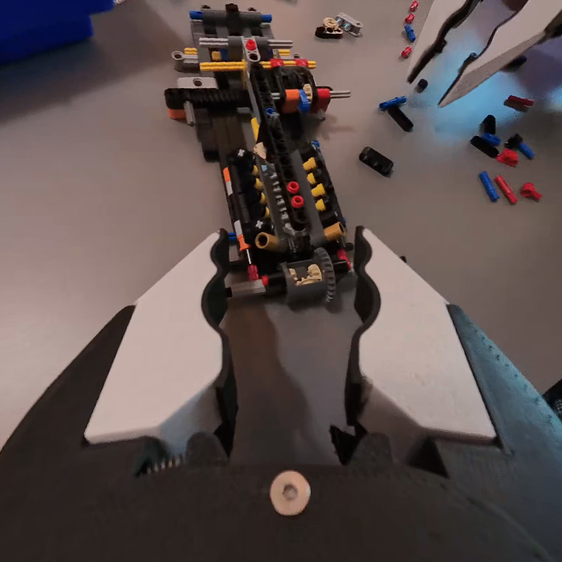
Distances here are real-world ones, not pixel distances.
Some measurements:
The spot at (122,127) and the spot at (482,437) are 21.4 cm apart.
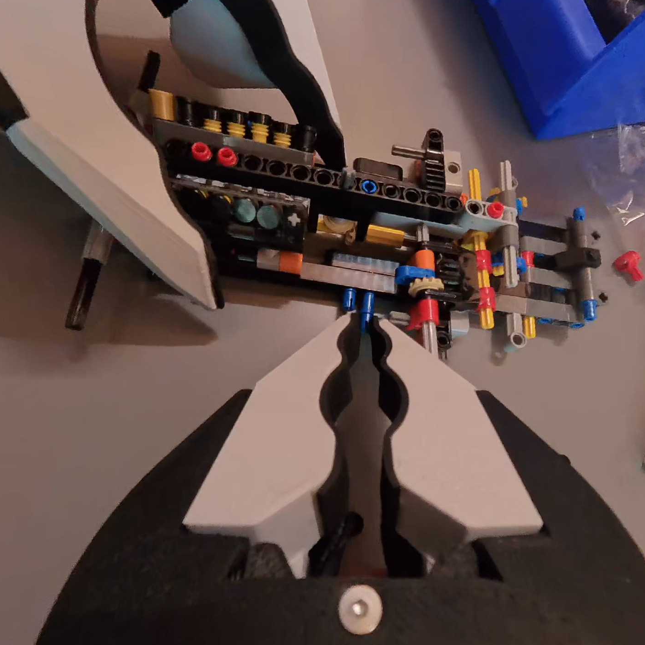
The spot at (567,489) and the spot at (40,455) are 15.5 cm apart.
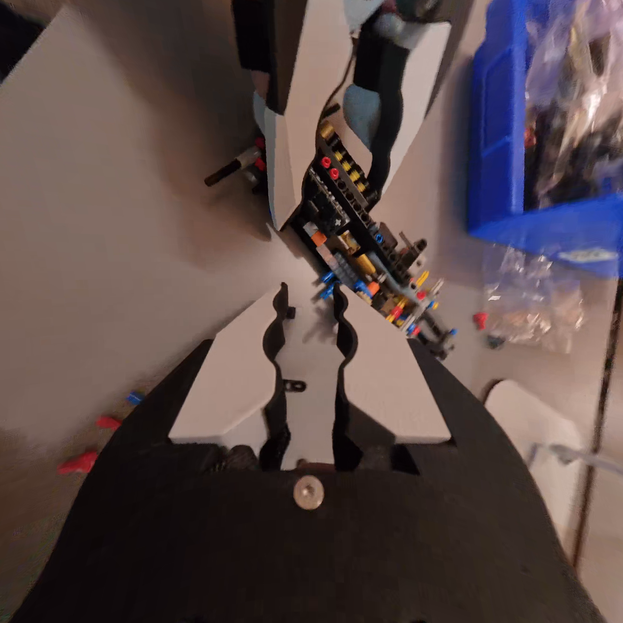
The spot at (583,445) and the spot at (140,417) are 44.8 cm apart.
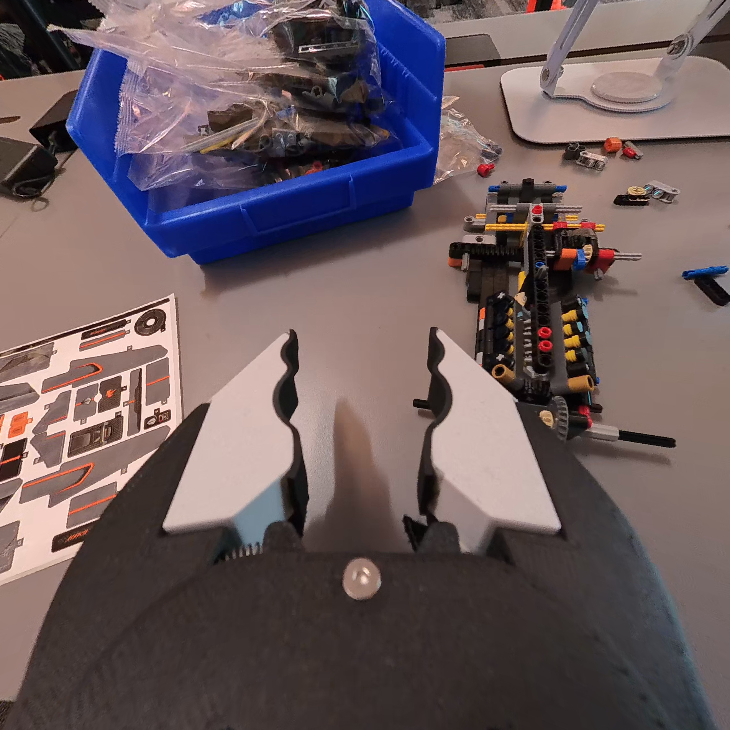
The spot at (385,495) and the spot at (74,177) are 47.1 cm apart.
